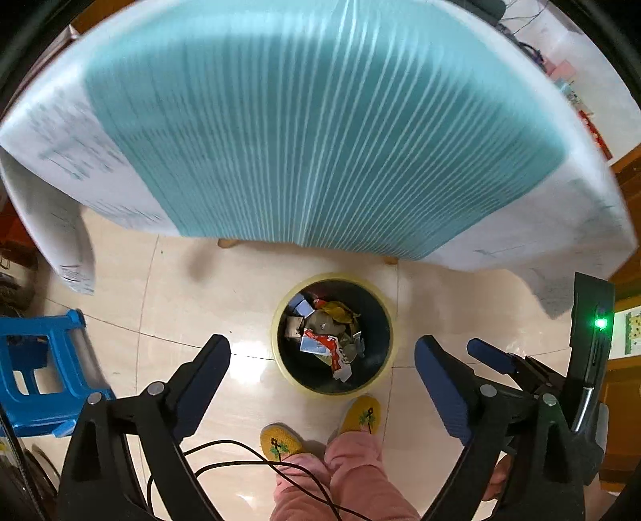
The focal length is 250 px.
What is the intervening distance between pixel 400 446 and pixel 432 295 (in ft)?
1.663

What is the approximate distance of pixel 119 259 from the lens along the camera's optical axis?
2.078 feet

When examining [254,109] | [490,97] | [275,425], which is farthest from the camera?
[275,425]

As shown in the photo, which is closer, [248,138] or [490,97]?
[490,97]

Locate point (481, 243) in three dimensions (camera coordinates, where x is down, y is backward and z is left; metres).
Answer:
(-0.022, -0.169, -0.132)

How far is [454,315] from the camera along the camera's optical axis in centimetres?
72.7

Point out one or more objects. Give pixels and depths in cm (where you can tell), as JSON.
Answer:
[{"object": "blue plastic stool", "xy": [36, 373]}, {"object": "teal striped cloth", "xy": [321, 132], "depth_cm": 9.3}]

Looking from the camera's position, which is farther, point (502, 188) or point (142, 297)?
point (142, 297)

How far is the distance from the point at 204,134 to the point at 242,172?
0.109 ft

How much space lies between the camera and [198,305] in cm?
64.2

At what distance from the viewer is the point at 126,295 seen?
0.611 m

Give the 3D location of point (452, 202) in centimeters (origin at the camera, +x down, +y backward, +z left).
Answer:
(-4.0, -12.7, -7.9)

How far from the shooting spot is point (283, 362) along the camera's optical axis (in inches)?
16.10

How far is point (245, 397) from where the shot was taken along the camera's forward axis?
0.599 m

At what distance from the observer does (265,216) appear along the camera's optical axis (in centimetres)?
17.2

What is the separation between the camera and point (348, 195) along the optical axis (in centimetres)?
13.7

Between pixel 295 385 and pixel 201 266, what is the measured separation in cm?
46.0

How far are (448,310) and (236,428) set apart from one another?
753 millimetres
